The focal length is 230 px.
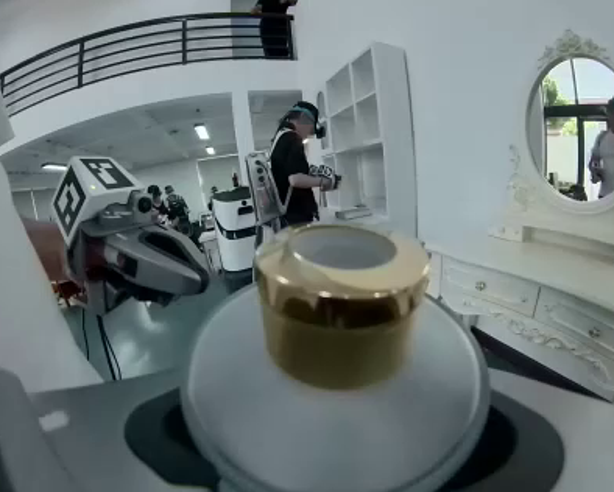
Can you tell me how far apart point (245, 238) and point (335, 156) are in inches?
52.61

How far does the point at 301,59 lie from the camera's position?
3.019 metres

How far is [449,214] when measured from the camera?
54.67 inches

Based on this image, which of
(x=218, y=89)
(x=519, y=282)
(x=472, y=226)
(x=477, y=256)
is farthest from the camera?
(x=218, y=89)

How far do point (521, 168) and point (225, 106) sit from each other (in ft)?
13.779

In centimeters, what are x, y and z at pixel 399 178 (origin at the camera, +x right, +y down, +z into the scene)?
(65.0, -48.8, 155.3)

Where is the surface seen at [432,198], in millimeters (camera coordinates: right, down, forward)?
(879, -344, 1501)

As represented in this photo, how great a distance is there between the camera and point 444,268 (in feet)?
3.206

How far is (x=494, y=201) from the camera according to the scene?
1055 mm

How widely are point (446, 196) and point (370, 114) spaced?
900 millimetres

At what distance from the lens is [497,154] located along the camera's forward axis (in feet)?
3.173

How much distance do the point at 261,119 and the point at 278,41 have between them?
132.8 cm

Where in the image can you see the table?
(589,296)

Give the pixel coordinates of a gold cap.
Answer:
(340,299)

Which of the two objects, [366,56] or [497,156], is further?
[366,56]

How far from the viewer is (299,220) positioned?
1593 millimetres

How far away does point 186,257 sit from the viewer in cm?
24.2

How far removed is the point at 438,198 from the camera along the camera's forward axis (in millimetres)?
1449

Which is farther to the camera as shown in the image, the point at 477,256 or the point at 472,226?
the point at 472,226
